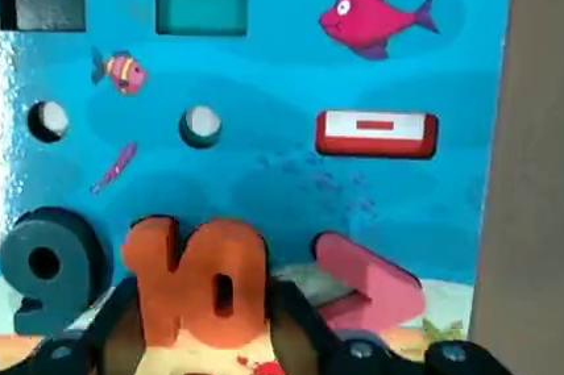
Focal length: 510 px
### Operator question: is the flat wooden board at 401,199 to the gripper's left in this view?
Nope.

